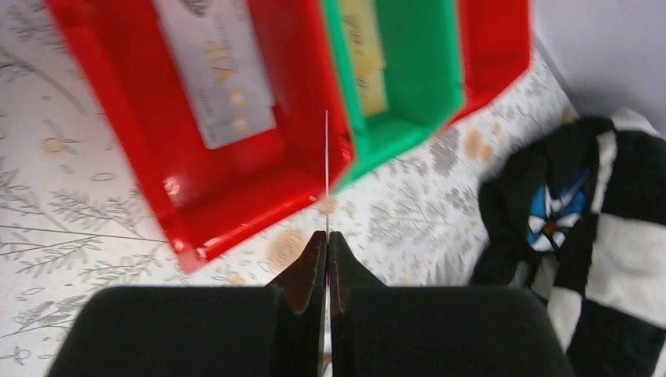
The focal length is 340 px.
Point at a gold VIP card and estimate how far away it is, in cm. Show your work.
Position in the image: (206, 25)
Endpoints: (180, 75), (258, 49)
Size in the image = sqrt((258 - 180)^2 + (75 - 49)^2) = 82 px
Real size ≈ 5.5 cm
Distance from the camera = focal length * real size / size in the image = 340 * 5.5 / 82 = 22.8 cm
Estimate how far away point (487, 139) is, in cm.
45.8
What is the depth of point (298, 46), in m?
0.200
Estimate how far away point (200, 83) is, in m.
0.217
